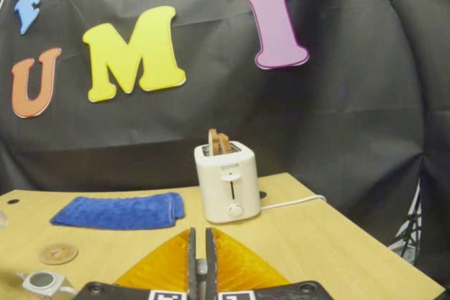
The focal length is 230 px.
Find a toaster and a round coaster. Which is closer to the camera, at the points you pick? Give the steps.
Toaster: pixel (227, 173), depth ≈ 43.1 cm
Round coaster: pixel (61, 252), depth ≈ 34.1 cm
Comparison: 34.1 < 43.1
Closer: round coaster
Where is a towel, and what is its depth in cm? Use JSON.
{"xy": [147, 212], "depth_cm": 51.9}
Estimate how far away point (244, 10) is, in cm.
59.2
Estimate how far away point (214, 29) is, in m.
0.63
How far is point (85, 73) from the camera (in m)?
0.72
